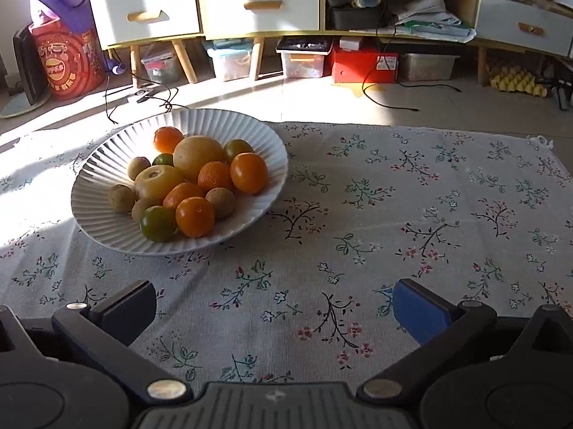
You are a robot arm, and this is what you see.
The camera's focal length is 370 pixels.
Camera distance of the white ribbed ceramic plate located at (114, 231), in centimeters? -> I'd say 28.6 cm.
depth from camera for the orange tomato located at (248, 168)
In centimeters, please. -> Estimated at 30.3 cm.
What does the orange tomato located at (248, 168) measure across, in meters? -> It's about 0.032 m across.
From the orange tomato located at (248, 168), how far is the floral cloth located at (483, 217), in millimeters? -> They're about 229 mm apart.
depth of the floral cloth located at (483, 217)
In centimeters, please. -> 31.4 cm, roughly.
